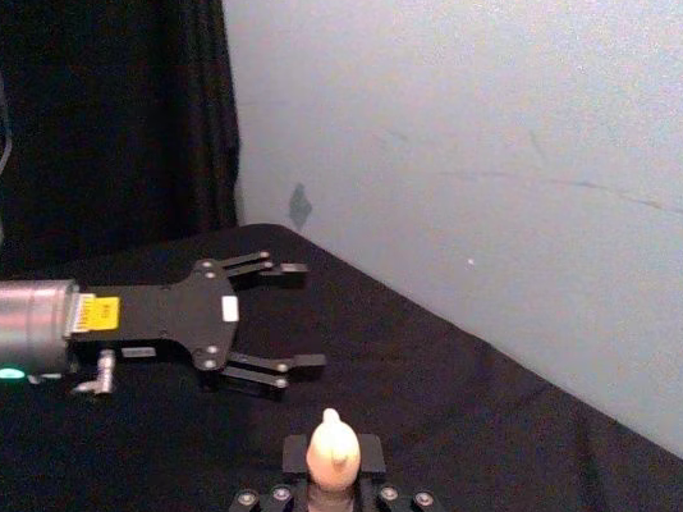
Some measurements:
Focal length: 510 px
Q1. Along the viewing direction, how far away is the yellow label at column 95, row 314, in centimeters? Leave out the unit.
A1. 29.7

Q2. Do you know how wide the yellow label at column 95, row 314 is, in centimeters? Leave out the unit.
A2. 2.4

